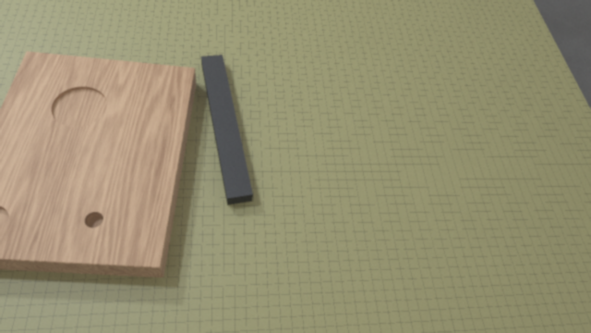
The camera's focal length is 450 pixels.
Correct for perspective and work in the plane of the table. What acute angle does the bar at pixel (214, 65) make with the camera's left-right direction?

76 deg.

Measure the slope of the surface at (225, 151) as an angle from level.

0 deg.

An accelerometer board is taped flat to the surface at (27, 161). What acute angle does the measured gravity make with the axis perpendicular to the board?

0 deg.

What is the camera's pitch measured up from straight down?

33 deg.

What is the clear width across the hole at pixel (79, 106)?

4cm.

